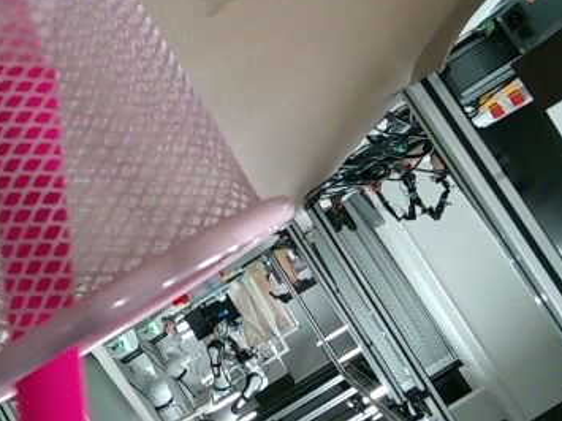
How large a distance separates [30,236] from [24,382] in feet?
0.109

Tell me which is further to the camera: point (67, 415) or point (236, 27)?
point (236, 27)

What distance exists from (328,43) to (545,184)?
3.221ft

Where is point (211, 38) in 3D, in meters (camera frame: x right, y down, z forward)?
(-0.033, -0.081, 0.290)

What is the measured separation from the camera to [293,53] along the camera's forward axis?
0.394 meters

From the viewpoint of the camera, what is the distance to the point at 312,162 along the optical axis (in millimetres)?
1042

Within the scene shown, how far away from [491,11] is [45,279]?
0.746 meters

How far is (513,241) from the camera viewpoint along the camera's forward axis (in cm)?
79.0

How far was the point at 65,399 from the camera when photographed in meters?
0.120

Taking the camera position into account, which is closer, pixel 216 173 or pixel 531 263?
pixel 216 173

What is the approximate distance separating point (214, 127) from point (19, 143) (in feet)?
0.129

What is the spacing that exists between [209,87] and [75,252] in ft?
0.871

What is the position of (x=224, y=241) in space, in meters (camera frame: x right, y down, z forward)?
(-0.010, 0.006, 0.109)

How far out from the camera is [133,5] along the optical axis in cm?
12.5

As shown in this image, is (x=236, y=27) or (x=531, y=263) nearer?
(x=236, y=27)

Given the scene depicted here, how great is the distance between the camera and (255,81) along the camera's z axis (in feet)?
1.323

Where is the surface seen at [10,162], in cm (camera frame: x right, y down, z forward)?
(-4.8, -0.9, 10.3)

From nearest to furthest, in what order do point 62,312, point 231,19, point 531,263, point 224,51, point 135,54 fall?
1. point 62,312
2. point 135,54
3. point 231,19
4. point 224,51
5. point 531,263

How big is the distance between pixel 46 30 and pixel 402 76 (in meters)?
0.694

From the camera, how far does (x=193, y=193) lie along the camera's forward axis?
112mm

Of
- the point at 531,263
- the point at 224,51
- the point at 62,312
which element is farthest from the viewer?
the point at 531,263

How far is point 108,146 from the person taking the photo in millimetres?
109

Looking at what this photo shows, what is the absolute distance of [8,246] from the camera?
0.101 m
